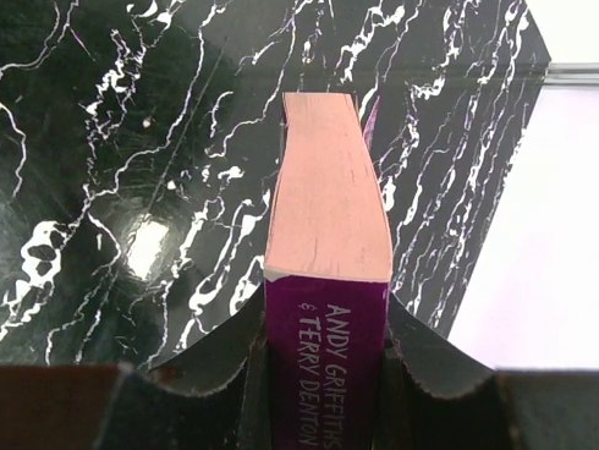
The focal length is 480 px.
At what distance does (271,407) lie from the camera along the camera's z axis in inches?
3.83

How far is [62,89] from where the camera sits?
1.014 ft

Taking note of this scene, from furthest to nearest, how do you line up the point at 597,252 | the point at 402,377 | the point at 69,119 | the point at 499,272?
the point at 499,272 → the point at 597,252 → the point at 69,119 → the point at 402,377

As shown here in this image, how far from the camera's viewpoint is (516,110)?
27.55 inches

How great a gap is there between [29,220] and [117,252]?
2.40 inches

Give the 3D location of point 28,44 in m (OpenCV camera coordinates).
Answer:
(-0.160, -0.107, 0.293)

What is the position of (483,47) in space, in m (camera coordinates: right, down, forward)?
(0.240, -0.233, 0.604)

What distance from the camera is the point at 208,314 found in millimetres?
415

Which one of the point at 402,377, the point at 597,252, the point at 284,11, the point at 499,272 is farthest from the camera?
the point at 499,272

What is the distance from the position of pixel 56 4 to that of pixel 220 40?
0.11m

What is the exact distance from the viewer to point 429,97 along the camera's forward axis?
0.55m

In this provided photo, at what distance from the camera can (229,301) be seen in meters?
0.43

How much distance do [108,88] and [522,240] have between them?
0.61 metres

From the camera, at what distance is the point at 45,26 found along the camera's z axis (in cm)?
29.6

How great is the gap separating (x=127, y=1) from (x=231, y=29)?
8.0 cm

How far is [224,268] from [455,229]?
1.208 ft

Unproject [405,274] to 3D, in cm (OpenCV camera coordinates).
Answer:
(13.3, 6.2, 59.2)

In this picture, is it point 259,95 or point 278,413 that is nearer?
point 278,413

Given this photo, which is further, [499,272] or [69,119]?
[499,272]

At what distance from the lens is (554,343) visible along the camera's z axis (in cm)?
62.3

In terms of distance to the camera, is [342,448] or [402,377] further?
[342,448]

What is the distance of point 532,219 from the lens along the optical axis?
2.297 feet

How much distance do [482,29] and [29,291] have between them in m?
0.58
